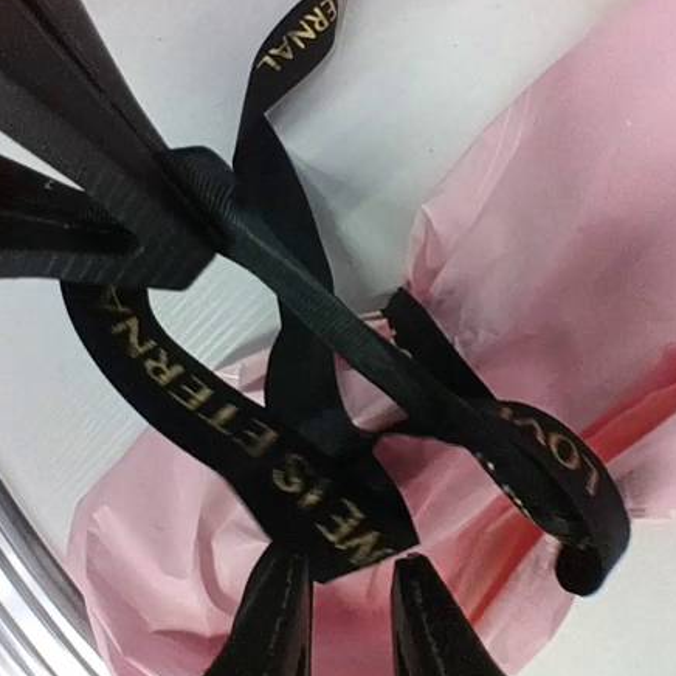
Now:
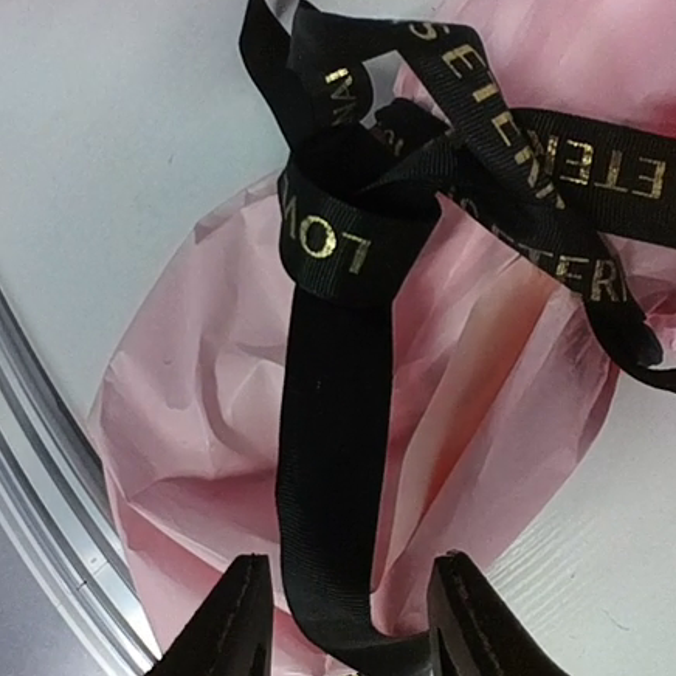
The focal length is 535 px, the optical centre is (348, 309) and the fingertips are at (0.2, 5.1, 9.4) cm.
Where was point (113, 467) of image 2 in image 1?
[103, 617]
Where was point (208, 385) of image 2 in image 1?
[205, 559]
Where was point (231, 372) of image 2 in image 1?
[229, 550]
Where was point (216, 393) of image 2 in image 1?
[213, 565]
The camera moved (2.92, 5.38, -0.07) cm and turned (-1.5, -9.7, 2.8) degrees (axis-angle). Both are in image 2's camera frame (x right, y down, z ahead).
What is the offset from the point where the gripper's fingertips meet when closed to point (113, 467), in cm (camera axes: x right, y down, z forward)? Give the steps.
Same point in image 1: (103, 617)
Lens distortion: too large to triangulate
Depth by eye ~ 17.1 cm
Right of the camera ~ -8.3 cm
Down from the camera ~ 5.6 cm
Offset = (right, down, depth) - fingertips = (-8.3, 5.6, 17.1) - (0.2, 5.1, 9.4) = (-8.5, 0.5, 7.7) cm
Between the fingers? no
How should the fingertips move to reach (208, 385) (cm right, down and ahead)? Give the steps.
Same point in image 1: (205, 559)
Lens distortion: too large to triangulate
Depth by eye ~ 16.4 cm
Right of the camera = (x - centre x) * depth / focal length = (208 - 348) * 16.4 / 535 = -4.3 cm
Down from the camera = (y - centre y) * depth / focal length = (385 - 309) * 16.4 / 535 = 2.3 cm
Offset = (right, down, depth) - fingertips = (-4.3, 2.3, 16.4) - (0.2, 5.1, 9.4) = (-4.5, -2.8, 7.0) cm
Between the fingers? no
